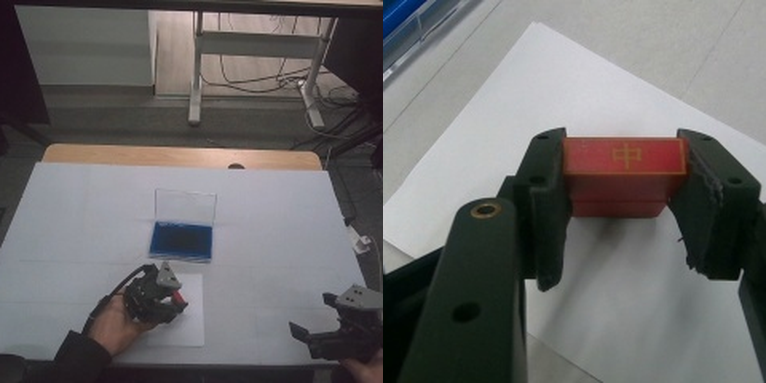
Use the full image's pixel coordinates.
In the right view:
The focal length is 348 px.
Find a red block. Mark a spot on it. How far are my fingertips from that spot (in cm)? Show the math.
Where the fingertips would meet: at (612, 176), depth ≈ 10.8 cm
Red block: at (623, 173), depth ≈ 8.0 cm
Ahead = object depth - fingertip depth = 8.0 - 10.8 = -2.8 cm
Right of the fingertips ≈ 0.1 cm
Down from the fingertips ≈ 0.0 cm
Total distance = sqrt(ahead^2 + right^2 + down^2) = sqrt((-2.8)^2 + 0.1^2 + 0.0^2) = 2.8 cm
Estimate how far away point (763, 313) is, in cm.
6.9
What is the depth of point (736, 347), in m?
0.12
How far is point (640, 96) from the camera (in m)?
0.14
